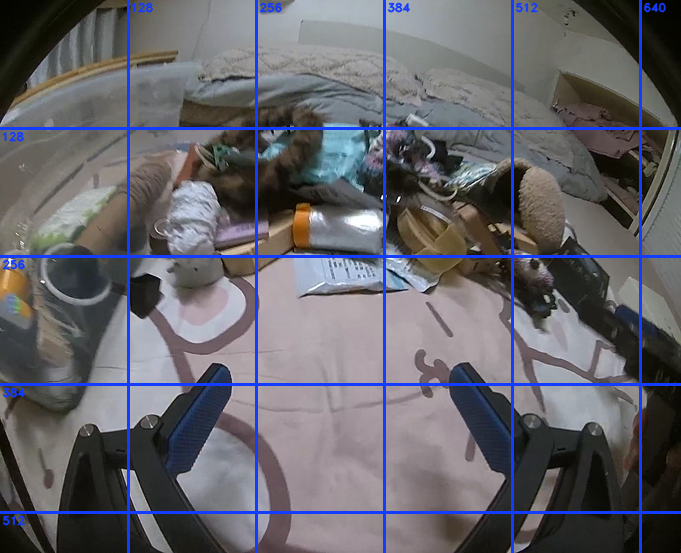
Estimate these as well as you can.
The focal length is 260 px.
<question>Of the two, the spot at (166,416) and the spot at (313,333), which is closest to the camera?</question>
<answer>the spot at (166,416)</answer>
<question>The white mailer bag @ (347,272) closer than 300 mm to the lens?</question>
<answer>yep</answer>
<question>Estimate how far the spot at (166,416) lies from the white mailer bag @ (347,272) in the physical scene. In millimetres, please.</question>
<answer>approx. 177 mm</answer>
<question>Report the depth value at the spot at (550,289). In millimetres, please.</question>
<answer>approx. 200 mm</answer>
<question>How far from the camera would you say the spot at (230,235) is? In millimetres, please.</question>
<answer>approx. 204 mm</answer>
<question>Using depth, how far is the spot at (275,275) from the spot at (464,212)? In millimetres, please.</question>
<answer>approx. 174 mm</answer>
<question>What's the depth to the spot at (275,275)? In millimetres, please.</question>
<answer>approx. 220 mm</answer>
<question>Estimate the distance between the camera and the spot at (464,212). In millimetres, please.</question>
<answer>approx. 200 mm</answer>
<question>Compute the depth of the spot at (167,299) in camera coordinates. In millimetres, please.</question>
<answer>approx. 191 mm</answer>
